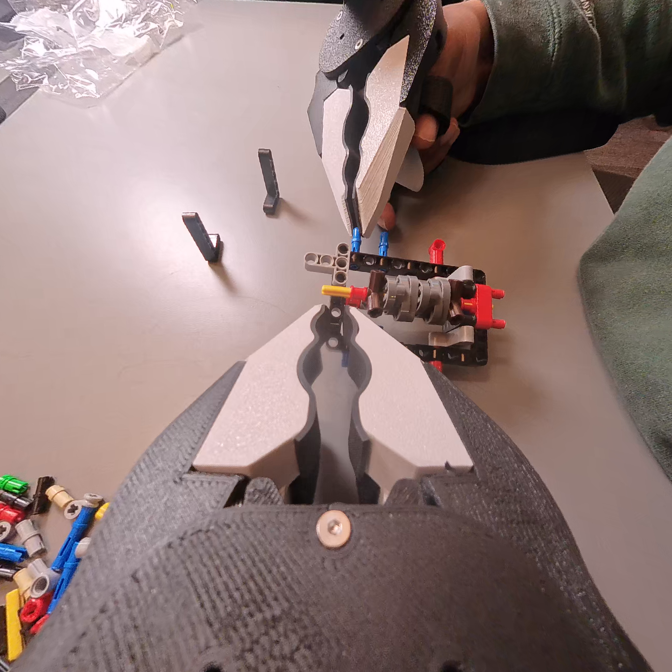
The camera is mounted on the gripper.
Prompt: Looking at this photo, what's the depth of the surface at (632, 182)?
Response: 255 millimetres

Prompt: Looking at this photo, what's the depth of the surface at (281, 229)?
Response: 220 millimetres

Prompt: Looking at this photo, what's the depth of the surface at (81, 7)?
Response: 326 millimetres

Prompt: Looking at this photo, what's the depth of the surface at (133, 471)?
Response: 63 millimetres

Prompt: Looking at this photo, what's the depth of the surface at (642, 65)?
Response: 229 millimetres

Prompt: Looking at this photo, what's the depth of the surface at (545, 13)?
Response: 201 millimetres

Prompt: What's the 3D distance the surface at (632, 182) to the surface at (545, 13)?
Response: 159 millimetres

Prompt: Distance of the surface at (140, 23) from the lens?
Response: 342 millimetres

